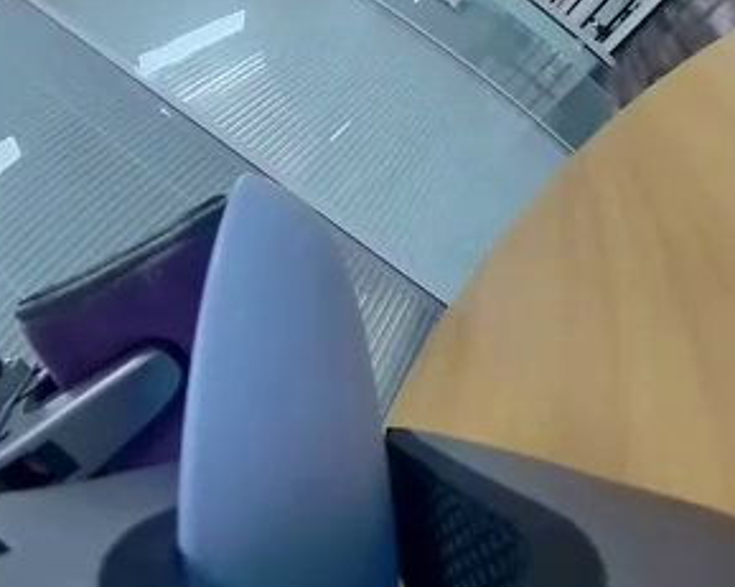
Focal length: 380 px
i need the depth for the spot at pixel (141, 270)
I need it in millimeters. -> Close to 143 millimeters.
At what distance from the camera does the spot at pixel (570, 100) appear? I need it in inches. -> That's 70.0 inches.
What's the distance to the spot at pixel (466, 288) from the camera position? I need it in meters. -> Somewhere near 0.784 meters.
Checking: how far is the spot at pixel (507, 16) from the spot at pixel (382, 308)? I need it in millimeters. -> roughly 2197 millimeters
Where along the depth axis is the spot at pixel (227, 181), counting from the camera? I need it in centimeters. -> I'd estimate 81.8 centimeters.
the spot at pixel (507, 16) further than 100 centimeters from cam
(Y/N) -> Y
